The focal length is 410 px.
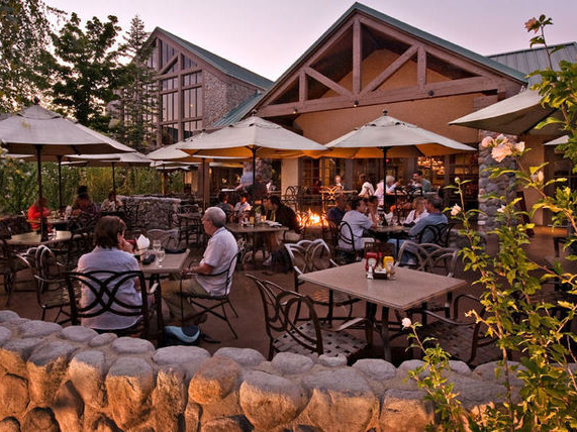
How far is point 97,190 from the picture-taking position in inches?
582

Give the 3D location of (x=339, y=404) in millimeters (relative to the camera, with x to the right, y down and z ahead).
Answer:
(197, 747, 1628)

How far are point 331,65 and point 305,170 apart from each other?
4349mm

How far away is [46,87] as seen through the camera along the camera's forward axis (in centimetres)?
1630

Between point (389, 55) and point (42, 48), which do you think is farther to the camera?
point (389, 55)

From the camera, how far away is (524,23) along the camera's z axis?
1.64 metres

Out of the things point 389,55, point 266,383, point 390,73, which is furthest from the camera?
point 389,55

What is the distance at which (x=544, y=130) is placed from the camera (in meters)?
5.80

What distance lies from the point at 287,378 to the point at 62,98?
19.1 metres

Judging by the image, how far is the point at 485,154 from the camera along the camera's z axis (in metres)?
9.71

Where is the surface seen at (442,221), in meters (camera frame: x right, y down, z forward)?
(2.12, 0.08, 5.82)

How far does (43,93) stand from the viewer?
1691 centimetres

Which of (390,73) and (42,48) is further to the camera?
(390,73)

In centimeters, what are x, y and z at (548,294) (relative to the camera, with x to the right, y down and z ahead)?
(239, 72, 394)

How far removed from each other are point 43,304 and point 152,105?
2247 centimetres

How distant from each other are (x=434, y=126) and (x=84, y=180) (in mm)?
12446

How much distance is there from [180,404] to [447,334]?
209cm

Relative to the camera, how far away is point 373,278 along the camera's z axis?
3469mm

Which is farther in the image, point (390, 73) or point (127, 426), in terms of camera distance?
point (390, 73)

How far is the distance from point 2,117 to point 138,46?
20902mm

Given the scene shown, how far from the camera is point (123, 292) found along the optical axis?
3.18 metres

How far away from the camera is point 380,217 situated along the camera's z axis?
24.6ft

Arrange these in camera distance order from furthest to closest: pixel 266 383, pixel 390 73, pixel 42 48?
1. pixel 390 73
2. pixel 42 48
3. pixel 266 383
